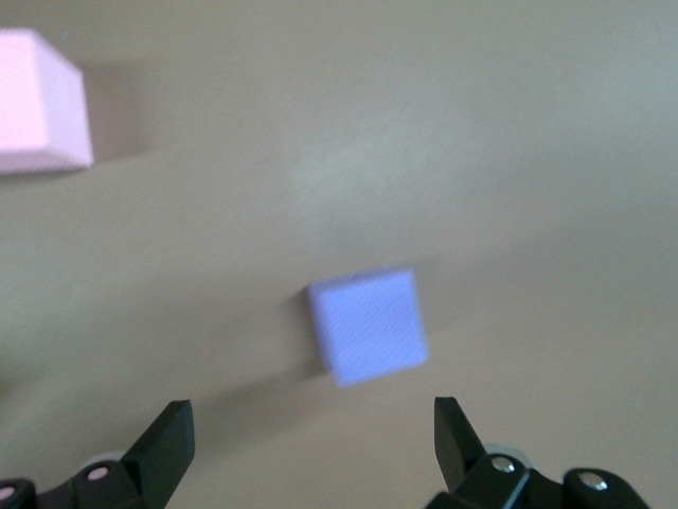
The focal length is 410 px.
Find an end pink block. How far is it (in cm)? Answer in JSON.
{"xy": [43, 106], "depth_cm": 22.7}
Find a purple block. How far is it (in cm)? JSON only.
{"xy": [366, 312], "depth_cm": 26.1}
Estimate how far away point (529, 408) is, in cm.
34.5
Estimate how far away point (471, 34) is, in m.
0.322
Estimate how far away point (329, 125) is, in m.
0.306
